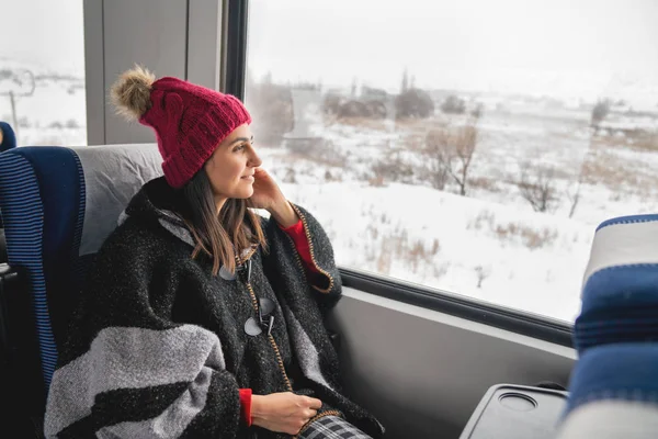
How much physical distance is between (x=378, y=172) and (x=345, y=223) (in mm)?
234

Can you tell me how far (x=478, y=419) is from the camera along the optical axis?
1051mm

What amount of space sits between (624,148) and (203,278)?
1.10m

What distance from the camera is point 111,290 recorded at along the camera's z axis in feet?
3.64

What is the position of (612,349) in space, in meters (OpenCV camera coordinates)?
(0.15, 0.07, 0.27)

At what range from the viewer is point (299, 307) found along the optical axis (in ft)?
5.02

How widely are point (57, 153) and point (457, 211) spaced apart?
44.0 inches

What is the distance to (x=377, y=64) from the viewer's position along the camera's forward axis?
165 centimetres

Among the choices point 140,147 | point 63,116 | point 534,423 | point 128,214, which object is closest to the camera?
point 534,423

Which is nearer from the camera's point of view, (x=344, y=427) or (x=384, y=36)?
(x=344, y=427)

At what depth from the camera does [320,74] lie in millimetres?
1785

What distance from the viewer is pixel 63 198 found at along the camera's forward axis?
4.07 feet

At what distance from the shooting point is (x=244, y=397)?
1212 millimetres

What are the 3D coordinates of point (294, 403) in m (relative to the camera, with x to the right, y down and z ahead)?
(-0.09, 0.46, 1.28)

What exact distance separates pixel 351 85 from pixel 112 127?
1027 mm

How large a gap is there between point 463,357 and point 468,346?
0.04 m

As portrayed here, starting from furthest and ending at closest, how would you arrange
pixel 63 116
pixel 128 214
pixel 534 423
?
pixel 63 116 > pixel 128 214 > pixel 534 423

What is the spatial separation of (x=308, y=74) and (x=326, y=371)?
1.01m

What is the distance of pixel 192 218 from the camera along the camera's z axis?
1.33 m

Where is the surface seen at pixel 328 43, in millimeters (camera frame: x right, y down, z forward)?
(-2, -602, 1754)

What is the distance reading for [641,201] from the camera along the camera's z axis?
1292 millimetres

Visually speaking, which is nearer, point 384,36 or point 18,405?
point 18,405

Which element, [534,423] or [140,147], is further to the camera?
[140,147]
